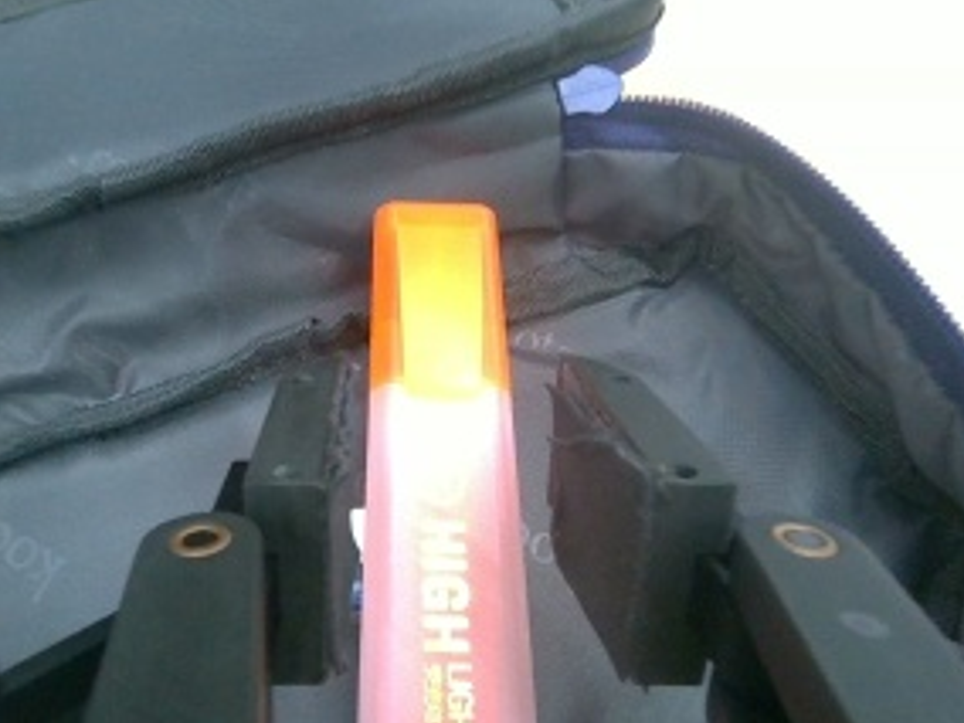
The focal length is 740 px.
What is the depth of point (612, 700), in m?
0.116
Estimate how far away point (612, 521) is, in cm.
7.9
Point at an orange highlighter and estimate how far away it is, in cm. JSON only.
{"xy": [446, 687], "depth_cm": 8.1}
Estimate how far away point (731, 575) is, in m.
0.068
